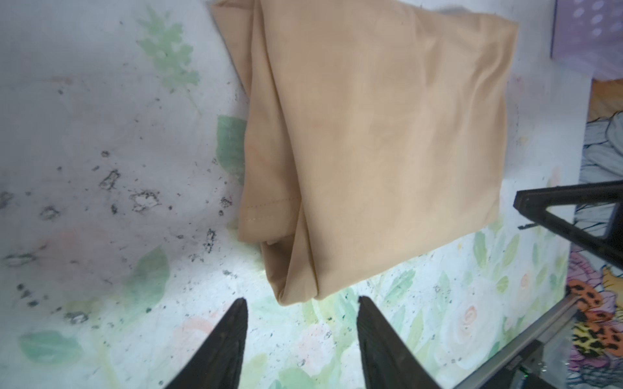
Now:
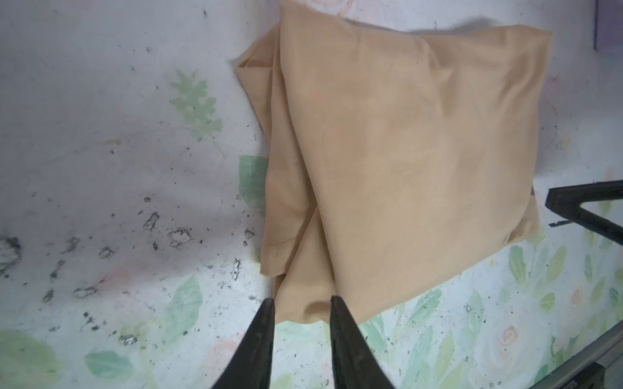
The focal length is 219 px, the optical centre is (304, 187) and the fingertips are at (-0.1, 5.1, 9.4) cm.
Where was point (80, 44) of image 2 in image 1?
out of view
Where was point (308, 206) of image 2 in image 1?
[287, 163]
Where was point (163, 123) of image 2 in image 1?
[128, 66]
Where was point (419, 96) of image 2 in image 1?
[403, 58]
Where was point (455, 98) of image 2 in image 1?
[437, 68]
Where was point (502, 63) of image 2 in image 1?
[476, 47]
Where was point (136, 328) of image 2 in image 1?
[87, 305]
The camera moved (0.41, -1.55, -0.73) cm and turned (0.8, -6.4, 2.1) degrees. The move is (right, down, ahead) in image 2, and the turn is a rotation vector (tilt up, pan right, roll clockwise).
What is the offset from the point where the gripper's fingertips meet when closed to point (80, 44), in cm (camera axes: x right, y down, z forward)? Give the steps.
Match in image 1: out of view, so can't triangulate
Estimated depth ~ 10.2 cm
Right of the camera ~ -10.5 cm
Down from the camera ~ -6.3 cm
Offset = (right, down, depth) - fingertips = (-10.5, -6.3, 10.2) - (-0.1, 5.1, 9.4) = (-10.4, -11.4, 0.8) cm
Between the fingers? no
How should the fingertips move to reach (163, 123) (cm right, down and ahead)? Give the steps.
Match in image 1: (128, 66)
Lens distortion: small
Without the rotation = (128, 66) rotated by (-0.8, 6.4, -2.1) degrees = (162, 85)
Parallax in y = 85 - 123 = -38 px
Pixels from centre = 85 - 187 = -102 px
Depth = (focal length * move down - pixels from centre * move ahead) / parallax = (219 * (-1.55) - (-102) * (-0.73)) / (-38) = (-339.45 - 74.46) / (-38) = -413.91 / (-38) = 10.9 cm
Right of the camera ~ -7.0 cm
Down from the camera ~ -3.0 cm
Offset = (right, down, depth) - fingertips = (-7.0, -3.0, 10.9) - (-0.1, 5.1, 9.4) = (-6.9, -8.1, 1.5) cm
Between the fingers? no
